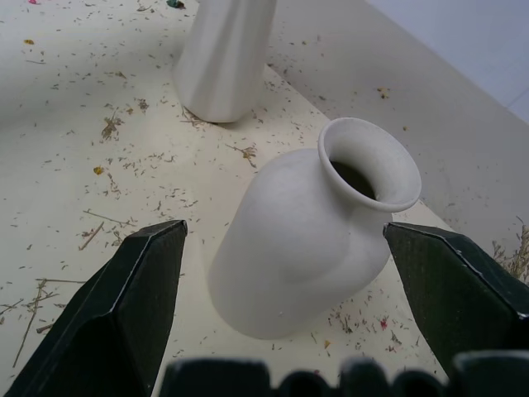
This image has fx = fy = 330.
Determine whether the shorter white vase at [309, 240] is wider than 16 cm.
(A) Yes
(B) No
B
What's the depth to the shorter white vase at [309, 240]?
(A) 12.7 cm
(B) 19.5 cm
A
